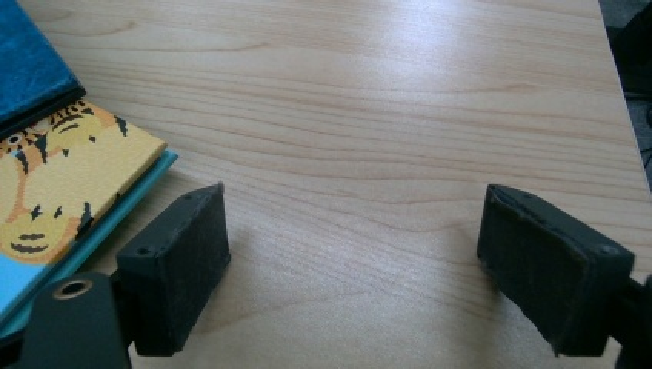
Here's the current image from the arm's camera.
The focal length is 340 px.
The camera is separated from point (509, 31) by 14.9 centimeters.
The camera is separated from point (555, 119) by 12.5 centimeters.
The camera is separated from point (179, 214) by 7.2 centimeters.
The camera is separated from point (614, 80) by 13.4 centimeters.
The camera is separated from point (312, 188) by 11.2 centimeters.
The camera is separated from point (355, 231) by 10.5 centimeters.
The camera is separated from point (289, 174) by 11.5 centimeters.
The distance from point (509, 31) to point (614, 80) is 4.6 centimeters.
